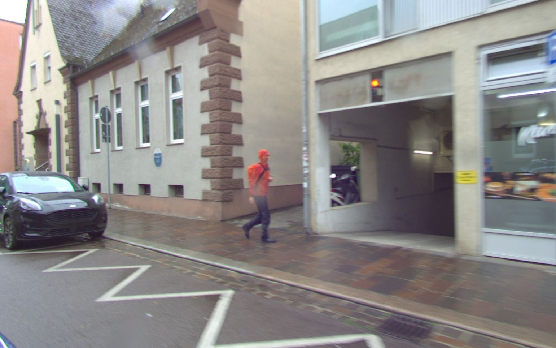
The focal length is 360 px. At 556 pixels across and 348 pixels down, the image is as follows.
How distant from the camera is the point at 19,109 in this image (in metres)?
21.7

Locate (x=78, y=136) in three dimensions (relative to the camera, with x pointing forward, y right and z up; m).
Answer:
(16.43, -8.88, 1.64)

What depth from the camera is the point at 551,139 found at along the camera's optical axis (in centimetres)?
480

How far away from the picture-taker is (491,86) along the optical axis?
17.5 ft

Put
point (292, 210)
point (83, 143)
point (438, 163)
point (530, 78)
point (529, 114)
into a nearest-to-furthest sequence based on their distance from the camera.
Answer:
point (530, 78) → point (529, 114) → point (292, 210) → point (438, 163) → point (83, 143)

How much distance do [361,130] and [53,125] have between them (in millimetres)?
15809

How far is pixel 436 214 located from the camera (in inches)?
498

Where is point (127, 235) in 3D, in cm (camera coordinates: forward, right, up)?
(1354, -555, -219)

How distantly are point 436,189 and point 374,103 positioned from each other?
24.1 ft

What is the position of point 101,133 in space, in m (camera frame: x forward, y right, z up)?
(14.85, -7.14, 1.58)

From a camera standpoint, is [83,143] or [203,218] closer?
[203,218]

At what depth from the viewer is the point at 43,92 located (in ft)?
62.0

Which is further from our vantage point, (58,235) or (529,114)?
(58,235)

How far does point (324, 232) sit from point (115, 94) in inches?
380

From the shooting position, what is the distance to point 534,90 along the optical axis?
475cm

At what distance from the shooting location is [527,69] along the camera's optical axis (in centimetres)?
497

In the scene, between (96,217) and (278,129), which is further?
(278,129)

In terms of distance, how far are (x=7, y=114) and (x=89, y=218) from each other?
24.4 meters

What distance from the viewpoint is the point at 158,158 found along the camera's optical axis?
11.9m

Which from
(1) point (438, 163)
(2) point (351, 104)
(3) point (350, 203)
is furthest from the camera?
(1) point (438, 163)

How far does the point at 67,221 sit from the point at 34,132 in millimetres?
14313

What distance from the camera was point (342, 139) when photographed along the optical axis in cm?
873

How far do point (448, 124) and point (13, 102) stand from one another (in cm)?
2873
